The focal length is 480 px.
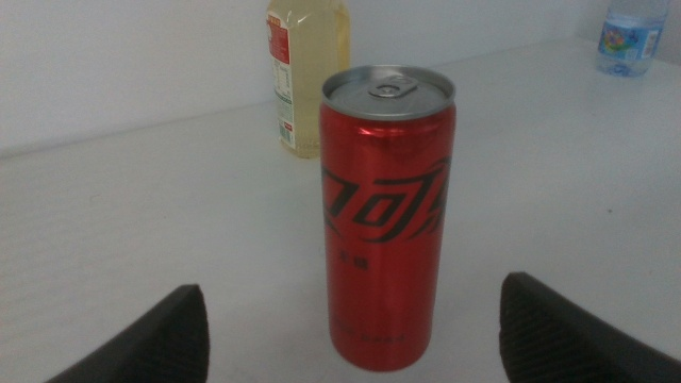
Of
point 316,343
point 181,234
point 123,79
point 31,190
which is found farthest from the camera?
point 123,79

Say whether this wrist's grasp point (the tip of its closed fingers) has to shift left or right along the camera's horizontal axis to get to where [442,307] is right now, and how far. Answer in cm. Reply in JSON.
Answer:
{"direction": "right", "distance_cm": 5.8}

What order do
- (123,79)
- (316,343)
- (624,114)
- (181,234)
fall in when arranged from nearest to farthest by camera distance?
(316,343) < (181,234) < (123,79) < (624,114)

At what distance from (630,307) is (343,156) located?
8.58 inches

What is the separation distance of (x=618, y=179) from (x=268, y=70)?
372 mm

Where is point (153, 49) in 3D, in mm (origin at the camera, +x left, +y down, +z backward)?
(187, -143, -487)

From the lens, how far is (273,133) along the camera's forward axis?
519 millimetres

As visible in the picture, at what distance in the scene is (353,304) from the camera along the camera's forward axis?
0.23 meters

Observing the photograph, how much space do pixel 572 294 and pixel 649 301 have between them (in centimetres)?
4.4

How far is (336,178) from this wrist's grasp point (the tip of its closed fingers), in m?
0.08

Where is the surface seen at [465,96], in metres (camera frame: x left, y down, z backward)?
(-0.158, -0.120, -0.608)

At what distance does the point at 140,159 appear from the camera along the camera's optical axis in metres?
0.47

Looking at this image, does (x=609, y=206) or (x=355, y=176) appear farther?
(x=609, y=206)

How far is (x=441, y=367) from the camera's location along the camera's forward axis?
25.8cm

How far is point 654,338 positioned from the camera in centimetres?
26.8

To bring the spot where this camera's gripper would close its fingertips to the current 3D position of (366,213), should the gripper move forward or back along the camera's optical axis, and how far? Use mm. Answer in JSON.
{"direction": "forward", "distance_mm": 74}

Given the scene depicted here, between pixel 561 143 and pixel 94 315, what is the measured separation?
1.430 feet

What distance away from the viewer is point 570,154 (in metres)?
0.47

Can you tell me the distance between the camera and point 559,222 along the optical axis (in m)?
0.37

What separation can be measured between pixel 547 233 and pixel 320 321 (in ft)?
0.61

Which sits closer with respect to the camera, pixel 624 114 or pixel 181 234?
pixel 181 234

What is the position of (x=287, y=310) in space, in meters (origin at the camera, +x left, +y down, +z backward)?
(0.032, 0.072, -0.293)

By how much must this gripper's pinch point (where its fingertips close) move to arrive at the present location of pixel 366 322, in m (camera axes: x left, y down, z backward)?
(-0.009, 0.033, -0.116)

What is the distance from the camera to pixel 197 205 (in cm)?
39.6

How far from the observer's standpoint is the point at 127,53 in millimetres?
477

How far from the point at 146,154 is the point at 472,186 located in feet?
1.04
